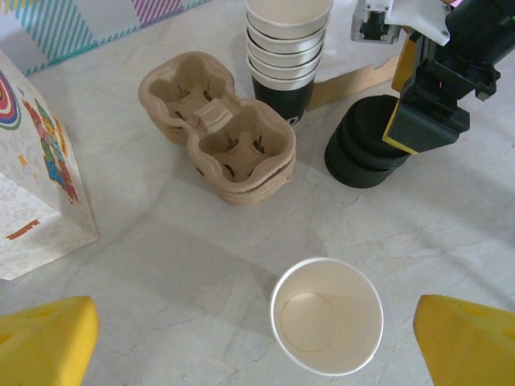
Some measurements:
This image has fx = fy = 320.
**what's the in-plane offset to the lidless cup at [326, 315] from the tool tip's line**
Shift it 8 centimetres right and 20 centimetres down.

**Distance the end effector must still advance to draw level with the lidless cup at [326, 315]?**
18 centimetres forward.

